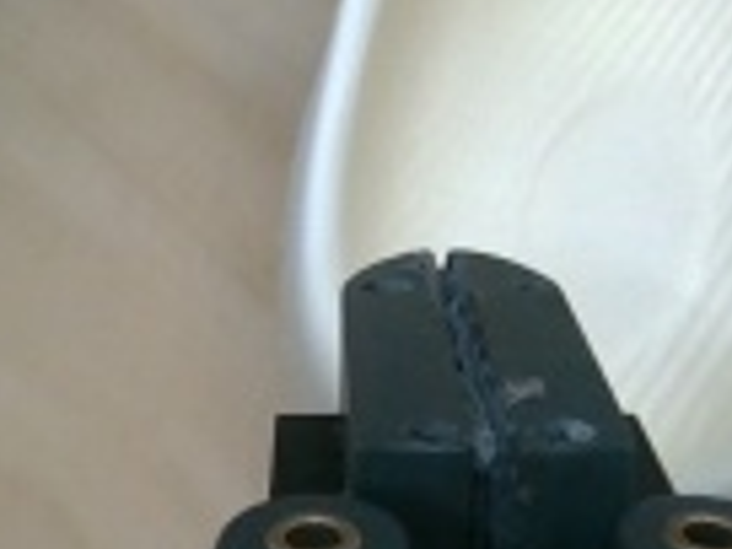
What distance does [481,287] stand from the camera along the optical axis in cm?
10.7

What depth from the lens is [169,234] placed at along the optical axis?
208mm

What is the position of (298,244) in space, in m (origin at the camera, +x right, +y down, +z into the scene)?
(-0.011, -0.005, 0.189)

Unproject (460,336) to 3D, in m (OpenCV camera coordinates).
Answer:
(0.008, 0.005, 0.095)

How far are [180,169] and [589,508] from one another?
0.149 metres

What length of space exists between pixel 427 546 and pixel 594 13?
0.144m

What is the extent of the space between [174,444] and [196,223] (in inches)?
1.67

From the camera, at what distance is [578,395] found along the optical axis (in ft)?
0.278

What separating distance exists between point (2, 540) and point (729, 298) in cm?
11.8

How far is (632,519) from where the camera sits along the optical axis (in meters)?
0.076

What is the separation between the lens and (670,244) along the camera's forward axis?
0.183 metres

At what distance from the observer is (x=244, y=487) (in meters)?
0.180

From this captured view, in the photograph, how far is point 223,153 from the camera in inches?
8.47

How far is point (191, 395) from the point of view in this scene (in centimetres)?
19.0

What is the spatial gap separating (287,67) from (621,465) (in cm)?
15.7

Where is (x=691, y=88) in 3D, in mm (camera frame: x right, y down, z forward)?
(54, -31, 195)

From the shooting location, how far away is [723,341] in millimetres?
173
